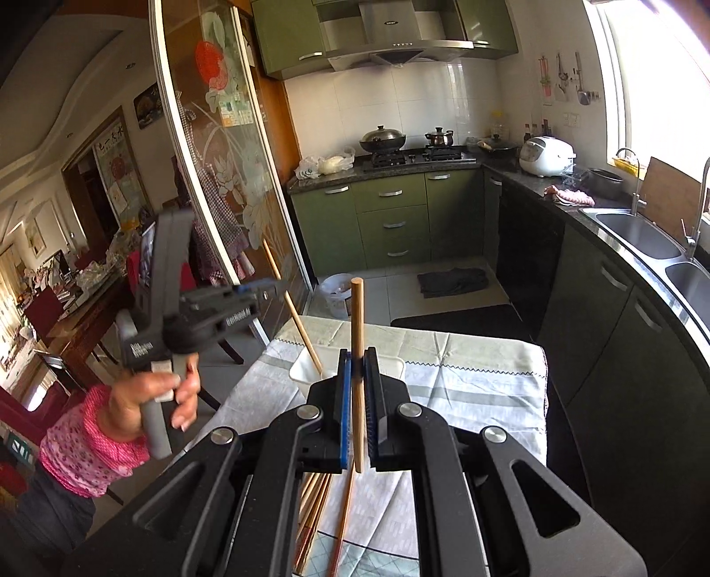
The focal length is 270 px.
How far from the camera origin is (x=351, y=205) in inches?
67.59

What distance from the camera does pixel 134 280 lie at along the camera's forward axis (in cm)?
75.4

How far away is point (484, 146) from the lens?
1.456 metres

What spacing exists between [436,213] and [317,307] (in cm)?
103.8

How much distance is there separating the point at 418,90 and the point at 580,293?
5.998 ft

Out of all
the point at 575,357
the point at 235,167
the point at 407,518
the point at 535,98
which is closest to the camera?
the point at 407,518

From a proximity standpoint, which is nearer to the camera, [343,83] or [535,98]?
[535,98]

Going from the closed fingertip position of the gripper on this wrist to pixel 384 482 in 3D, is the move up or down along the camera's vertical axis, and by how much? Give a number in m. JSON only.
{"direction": "down", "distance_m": 0.244}

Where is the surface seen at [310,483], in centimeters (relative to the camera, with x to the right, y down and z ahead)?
(-6.6, 29.7, 34.8)

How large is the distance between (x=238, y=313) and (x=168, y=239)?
77 mm

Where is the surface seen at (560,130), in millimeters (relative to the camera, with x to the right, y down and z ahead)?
(1295, -1011, 1097)

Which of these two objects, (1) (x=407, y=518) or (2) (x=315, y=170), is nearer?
(1) (x=407, y=518)

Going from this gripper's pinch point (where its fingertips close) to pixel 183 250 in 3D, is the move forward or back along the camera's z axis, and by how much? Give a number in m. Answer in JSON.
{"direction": "forward", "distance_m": 0.034}

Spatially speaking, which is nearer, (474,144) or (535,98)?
(535,98)

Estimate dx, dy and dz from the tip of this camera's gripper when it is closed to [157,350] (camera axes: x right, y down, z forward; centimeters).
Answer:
(-13.7, 0.4, 2.3)

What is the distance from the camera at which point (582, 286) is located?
0.718 metres

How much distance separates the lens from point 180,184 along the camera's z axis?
39.86 inches

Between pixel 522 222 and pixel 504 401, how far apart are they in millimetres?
1082

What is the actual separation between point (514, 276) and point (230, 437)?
1.610 meters

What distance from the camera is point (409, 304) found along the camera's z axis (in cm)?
175.5

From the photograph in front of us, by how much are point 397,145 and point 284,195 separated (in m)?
0.826

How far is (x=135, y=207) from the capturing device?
230.4cm

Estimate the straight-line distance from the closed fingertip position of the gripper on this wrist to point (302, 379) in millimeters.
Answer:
228

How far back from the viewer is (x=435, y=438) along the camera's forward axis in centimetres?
6.4

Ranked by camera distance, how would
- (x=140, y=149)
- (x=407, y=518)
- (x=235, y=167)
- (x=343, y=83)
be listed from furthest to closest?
1. (x=140, y=149)
2. (x=343, y=83)
3. (x=235, y=167)
4. (x=407, y=518)

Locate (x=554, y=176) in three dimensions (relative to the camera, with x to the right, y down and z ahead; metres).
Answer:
(1.087, -0.627, 1.071)

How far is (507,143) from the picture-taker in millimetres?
1494
